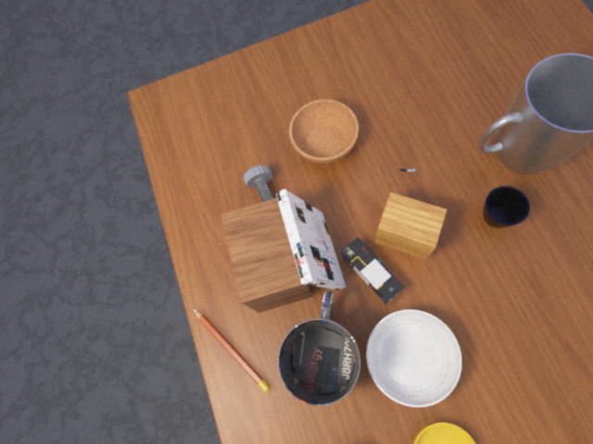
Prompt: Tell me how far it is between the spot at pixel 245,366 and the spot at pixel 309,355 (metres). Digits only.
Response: 0.079

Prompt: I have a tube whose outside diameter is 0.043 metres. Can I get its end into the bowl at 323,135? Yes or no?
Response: yes

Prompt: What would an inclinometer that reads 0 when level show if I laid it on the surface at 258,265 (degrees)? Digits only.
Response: 0

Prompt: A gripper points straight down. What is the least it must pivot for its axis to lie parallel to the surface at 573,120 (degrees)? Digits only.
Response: 6

